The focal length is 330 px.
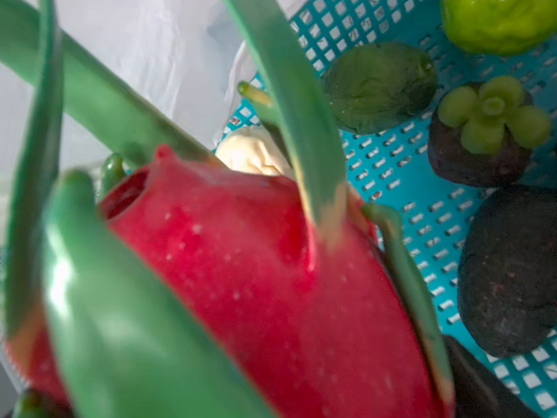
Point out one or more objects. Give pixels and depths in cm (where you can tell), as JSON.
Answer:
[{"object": "pale pear", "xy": [252, 154]}, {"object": "red dragon fruit", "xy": [263, 268]}, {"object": "dark avocado", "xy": [520, 268], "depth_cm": 17.2}]

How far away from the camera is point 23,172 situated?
67 mm

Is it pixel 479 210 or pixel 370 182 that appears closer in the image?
pixel 479 210

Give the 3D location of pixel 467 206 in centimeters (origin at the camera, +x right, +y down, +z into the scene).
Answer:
(12.7, -0.2, 22.5)

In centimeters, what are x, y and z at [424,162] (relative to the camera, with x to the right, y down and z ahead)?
(10.5, -3.2, 23.7)

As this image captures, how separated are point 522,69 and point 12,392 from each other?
0.612 meters

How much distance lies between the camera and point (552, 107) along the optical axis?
20.6cm

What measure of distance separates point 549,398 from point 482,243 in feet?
0.317

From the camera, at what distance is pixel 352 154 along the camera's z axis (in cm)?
26.1

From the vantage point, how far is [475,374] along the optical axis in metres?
0.083

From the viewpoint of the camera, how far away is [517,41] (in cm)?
18.1

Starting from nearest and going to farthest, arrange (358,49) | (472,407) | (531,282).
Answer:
(472,407) < (531,282) < (358,49)

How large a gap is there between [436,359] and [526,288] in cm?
12.3

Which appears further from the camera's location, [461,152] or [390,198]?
[390,198]

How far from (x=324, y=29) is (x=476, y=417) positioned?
23.5cm

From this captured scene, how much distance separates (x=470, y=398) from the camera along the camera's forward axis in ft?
0.271

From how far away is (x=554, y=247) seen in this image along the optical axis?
167 mm

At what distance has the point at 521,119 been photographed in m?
0.169
